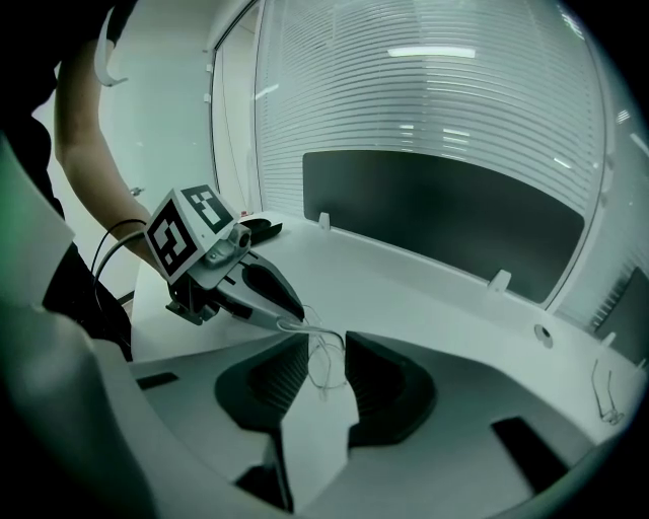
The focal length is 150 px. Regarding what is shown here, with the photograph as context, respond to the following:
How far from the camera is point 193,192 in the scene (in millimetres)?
112

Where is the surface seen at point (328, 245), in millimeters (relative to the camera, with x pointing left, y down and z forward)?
(-6, -32, 409)

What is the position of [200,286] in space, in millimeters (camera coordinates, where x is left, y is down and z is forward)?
(107, 25, 108)

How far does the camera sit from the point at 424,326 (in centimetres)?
19.9

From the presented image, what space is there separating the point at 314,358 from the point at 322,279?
15.2 cm

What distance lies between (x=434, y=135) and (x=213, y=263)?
18.76 inches

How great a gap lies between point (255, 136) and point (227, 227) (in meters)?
0.721

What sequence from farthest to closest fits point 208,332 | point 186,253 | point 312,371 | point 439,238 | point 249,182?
point 249,182 > point 439,238 > point 208,332 > point 312,371 > point 186,253

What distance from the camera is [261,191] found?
27.04 inches

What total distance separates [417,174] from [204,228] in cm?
37.9

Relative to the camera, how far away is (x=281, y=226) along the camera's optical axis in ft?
1.486

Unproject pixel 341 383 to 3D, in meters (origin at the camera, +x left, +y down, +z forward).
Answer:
(-0.017, 0.140, 0.141)

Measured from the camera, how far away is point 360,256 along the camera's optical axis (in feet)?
1.193

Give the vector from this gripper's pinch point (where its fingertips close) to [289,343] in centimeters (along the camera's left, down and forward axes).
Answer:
(1.4, -0.4, -2.6)

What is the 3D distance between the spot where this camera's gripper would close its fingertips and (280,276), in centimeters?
11.6

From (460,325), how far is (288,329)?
0.877 ft

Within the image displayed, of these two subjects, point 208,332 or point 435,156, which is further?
point 435,156

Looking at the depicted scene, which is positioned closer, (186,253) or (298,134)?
(186,253)

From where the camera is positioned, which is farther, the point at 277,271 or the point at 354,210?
the point at 354,210

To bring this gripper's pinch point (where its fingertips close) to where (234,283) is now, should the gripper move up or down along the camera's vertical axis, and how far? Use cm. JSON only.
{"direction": "up", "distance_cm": 2.7}

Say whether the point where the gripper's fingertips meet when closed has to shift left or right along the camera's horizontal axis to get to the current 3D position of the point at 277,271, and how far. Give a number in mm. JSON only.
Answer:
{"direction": "left", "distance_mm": 61}

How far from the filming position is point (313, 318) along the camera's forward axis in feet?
0.715

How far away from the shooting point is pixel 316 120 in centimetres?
39.7

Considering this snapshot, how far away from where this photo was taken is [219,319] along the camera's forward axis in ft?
0.669

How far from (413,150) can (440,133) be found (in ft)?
0.259

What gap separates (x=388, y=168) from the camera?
0.312 meters

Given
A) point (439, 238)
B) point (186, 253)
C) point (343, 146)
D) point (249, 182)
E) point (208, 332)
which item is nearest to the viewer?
point (186, 253)
